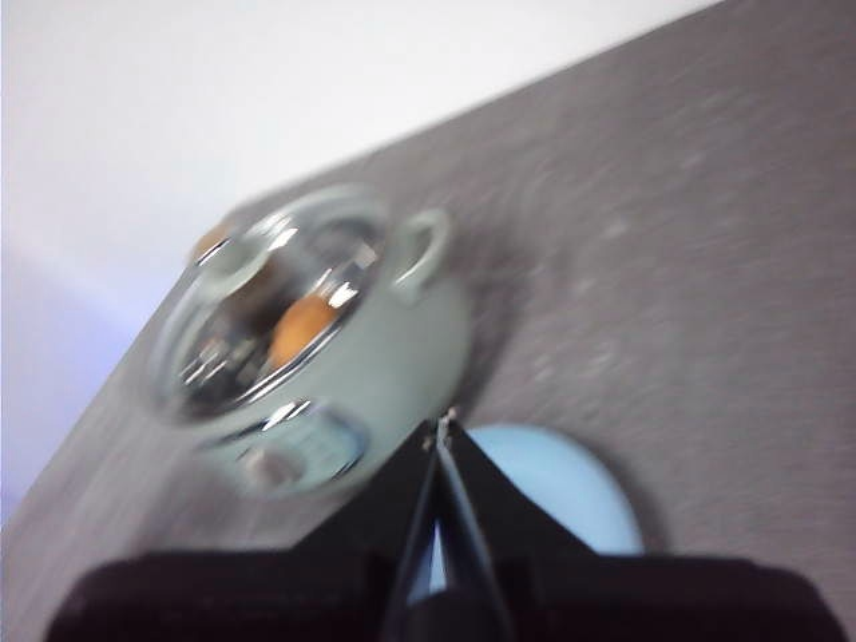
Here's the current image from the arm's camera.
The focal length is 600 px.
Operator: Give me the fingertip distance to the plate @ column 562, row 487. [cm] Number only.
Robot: 25.9
